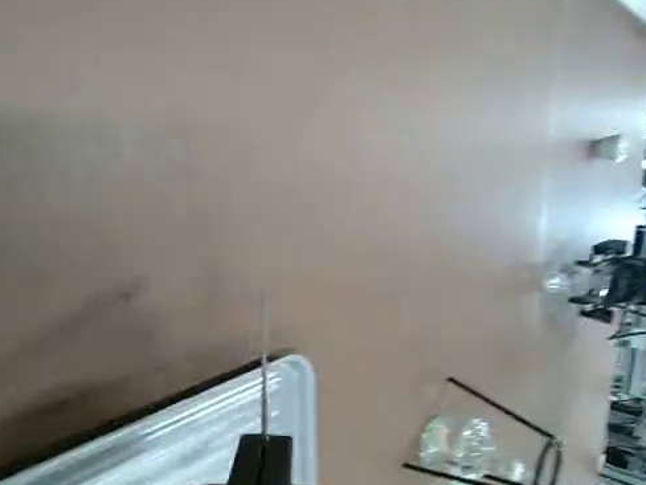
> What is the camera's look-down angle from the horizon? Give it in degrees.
Roughly 39 degrees
